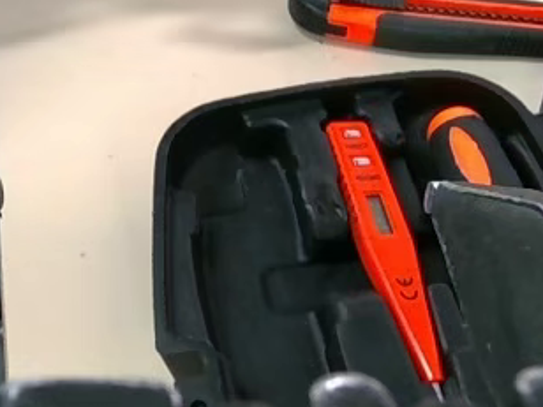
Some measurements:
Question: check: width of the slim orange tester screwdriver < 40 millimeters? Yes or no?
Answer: yes

